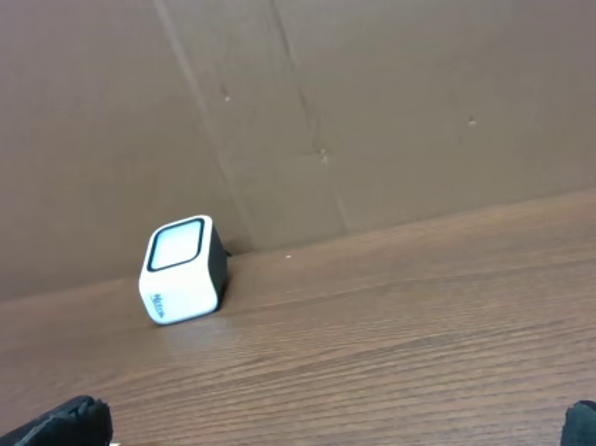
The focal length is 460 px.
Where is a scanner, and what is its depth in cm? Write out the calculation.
Position in the image: (184, 270)
Edges: (138, 284), (228, 257)
Apparent size = sqrt((228 - 138)^2 + (284 - 257)^2) = 94 px
Real size: about 12.1 cm
Distance from the camera = focal length * real size / apparent size = 460 * 12.1 / 94 = 59.2 cm
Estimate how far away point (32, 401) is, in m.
0.501
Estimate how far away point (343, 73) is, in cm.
56.4
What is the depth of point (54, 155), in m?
0.695
